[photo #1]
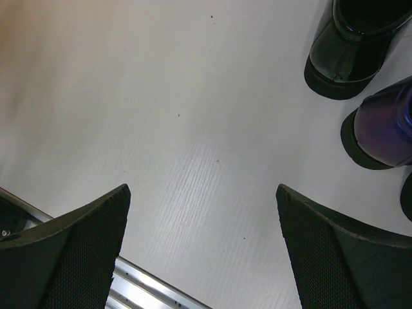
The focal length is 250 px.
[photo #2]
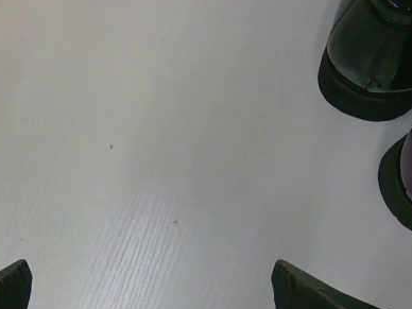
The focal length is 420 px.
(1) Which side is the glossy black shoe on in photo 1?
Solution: Right
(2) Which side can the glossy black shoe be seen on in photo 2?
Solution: Right
